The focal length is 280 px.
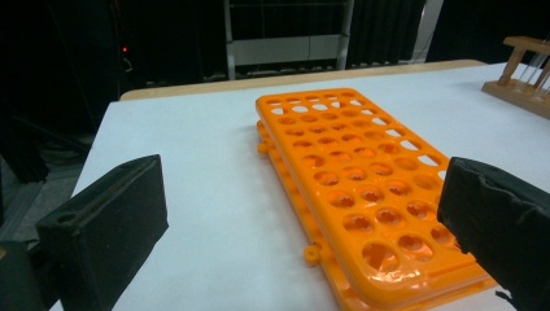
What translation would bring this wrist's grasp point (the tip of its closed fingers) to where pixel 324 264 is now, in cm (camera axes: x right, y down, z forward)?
(2.2, 6.2, 6.4)

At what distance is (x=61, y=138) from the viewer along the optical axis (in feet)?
3.940

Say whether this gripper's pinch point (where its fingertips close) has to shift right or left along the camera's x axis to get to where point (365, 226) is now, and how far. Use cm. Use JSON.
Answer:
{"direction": "right", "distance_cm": 4.5}

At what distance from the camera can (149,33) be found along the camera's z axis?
1710 millimetres

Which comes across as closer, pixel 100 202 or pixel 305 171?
pixel 100 202

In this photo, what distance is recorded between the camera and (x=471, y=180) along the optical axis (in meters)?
0.074

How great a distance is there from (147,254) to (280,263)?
14.1 cm

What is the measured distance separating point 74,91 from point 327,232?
142.9 centimetres

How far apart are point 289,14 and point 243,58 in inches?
20.98

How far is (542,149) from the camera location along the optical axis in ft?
1.071

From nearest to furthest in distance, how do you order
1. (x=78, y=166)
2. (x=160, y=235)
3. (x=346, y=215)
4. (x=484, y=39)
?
(x=160, y=235), (x=346, y=215), (x=484, y=39), (x=78, y=166)

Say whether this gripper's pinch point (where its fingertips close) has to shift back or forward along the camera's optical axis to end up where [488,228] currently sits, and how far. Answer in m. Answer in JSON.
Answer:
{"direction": "back", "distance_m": 0.044}

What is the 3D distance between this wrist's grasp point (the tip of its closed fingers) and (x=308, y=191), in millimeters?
82

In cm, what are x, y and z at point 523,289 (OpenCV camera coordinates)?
(5.5, 3.0, 6.2)

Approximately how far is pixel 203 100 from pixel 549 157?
440mm

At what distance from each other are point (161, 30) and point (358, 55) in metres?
1.604

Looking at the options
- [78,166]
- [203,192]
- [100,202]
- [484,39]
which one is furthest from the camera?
[78,166]

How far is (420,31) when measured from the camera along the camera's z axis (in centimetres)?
249.0

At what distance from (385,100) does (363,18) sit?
216.2cm

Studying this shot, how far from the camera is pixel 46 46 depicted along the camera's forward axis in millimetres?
1114

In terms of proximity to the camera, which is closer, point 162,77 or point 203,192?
point 203,192

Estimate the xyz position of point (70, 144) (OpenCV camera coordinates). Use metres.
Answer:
(-0.895, -0.050, 1.223)

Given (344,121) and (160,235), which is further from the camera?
(344,121)

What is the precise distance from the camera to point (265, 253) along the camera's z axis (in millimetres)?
208

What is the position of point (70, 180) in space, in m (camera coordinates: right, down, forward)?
(-0.886, 0.108, 1.210)

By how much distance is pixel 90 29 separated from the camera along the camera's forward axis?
117.0cm

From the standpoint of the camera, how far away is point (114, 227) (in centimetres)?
6.3
